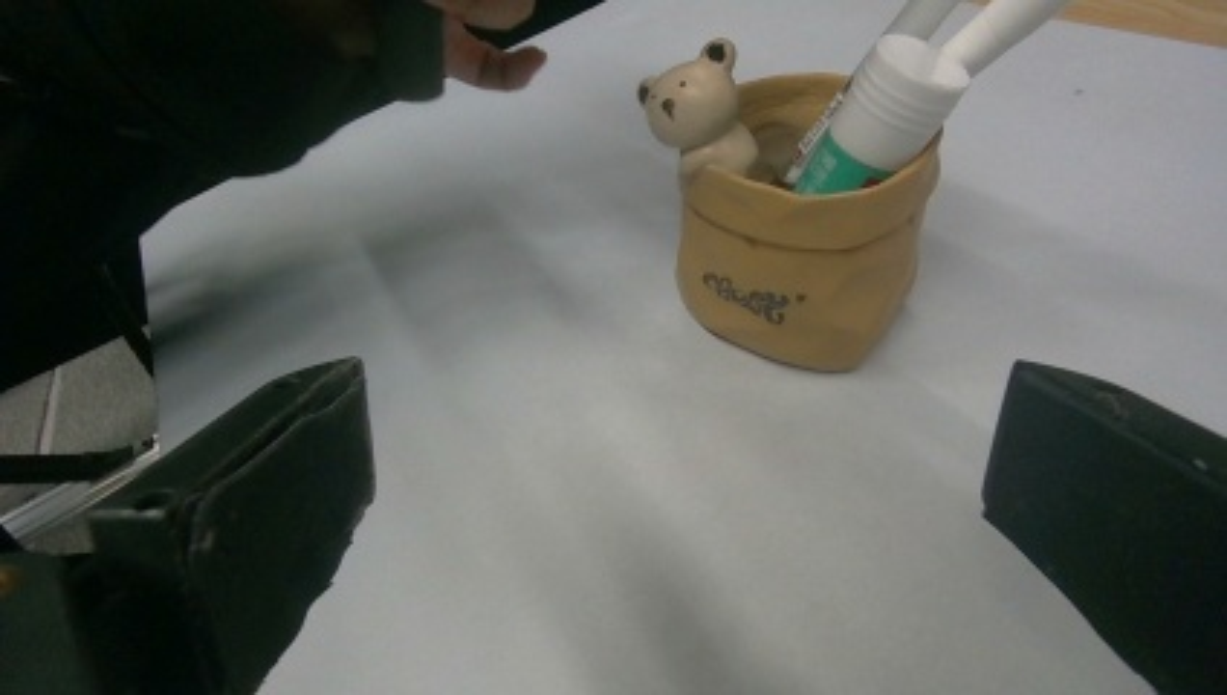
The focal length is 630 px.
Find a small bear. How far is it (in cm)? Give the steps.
Location: (687, 97)
Opposite edges: (648, 125), (735, 104)
Apparent span = √((735 − 648)² + (125 − 104)²) = 89 px
Actual span ≈ 2.6 cm
Distance = focal length × actual span ÷ apparent span = 630 × 2.6 ÷ 89 = 18.4 cm
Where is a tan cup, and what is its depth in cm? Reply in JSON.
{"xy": [794, 262], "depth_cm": 18.7}
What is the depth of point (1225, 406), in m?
0.18
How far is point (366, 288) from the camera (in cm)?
32.0
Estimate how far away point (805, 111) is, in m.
0.22
